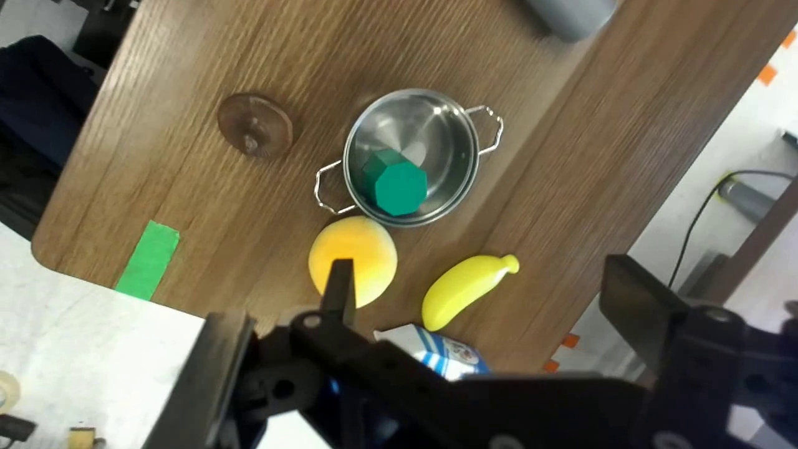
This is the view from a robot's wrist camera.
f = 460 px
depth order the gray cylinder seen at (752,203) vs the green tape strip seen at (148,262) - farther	The gray cylinder.
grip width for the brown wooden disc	5 centimeters.
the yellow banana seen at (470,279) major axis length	8 centimeters.
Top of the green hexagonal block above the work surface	4 centimeters.
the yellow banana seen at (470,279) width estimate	3 centimeters.
